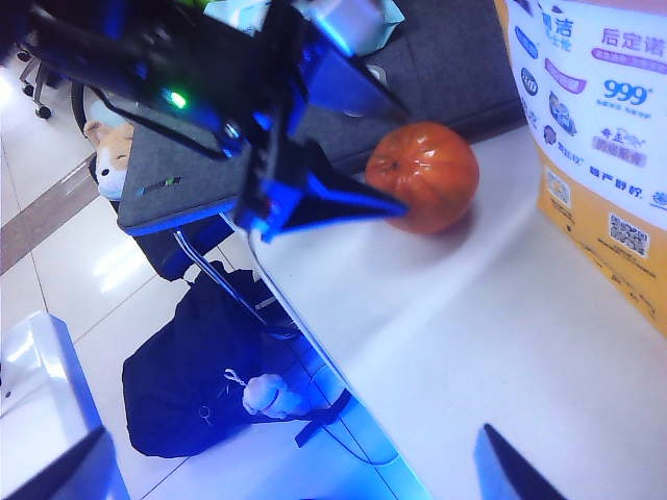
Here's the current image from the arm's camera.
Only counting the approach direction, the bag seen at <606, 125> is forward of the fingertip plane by 4.4in.
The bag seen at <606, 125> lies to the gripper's right.
